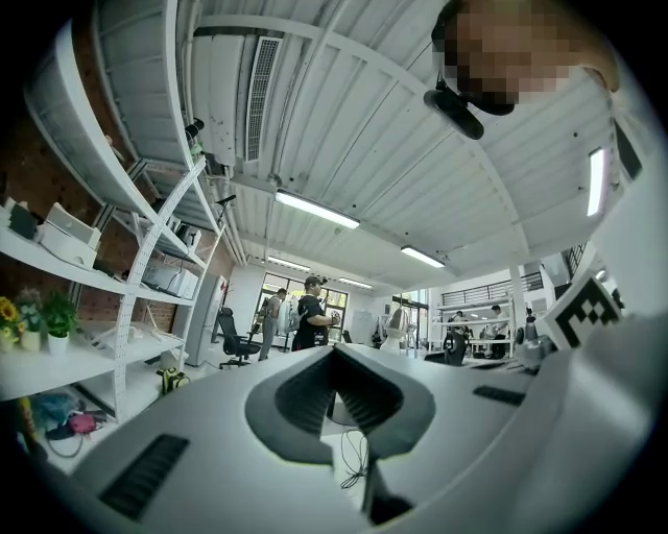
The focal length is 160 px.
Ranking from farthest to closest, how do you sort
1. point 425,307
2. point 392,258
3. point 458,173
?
point 425,307, point 392,258, point 458,173

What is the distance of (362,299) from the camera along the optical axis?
534.5 centimetres

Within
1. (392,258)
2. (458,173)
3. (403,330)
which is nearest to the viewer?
(403,330)

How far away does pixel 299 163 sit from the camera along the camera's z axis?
179.7 centimetres

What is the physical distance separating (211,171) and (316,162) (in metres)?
1.413

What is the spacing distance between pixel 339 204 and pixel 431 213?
1498 millimetres

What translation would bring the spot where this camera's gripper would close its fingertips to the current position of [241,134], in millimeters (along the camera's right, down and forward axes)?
(-965, -1433, 1067)

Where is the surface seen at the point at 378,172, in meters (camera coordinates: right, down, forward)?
(0.543, -1.220, 1.783)

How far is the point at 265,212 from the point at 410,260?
11.480 feet

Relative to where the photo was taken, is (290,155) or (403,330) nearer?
(403,330)

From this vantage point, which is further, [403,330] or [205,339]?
[205,339]

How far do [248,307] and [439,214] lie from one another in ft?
17.980

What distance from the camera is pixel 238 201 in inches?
102.13

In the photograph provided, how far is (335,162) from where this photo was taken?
1740 millimetres

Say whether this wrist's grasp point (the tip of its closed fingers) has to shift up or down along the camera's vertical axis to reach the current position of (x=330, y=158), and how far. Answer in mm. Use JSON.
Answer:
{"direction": "up", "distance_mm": 1405}

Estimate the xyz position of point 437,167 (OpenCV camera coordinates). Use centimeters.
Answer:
(122.7, -121.8, 150.7)

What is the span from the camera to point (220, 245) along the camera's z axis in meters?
3.274

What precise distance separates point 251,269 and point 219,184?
3578 millimetres

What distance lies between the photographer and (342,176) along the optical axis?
1934 mm

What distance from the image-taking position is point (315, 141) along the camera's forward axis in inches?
58.95

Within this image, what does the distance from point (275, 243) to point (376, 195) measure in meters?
2.860

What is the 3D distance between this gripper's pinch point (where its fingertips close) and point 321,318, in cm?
166.1

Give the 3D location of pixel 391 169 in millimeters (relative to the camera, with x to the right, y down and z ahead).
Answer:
(695, -1226, 1699)

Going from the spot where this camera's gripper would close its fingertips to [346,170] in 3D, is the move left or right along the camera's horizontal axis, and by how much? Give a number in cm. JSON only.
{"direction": "right", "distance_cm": 12.8}

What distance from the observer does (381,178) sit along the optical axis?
186.5 centimetres

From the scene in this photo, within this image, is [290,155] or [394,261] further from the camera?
[394,261]

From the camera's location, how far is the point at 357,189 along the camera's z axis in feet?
6.898
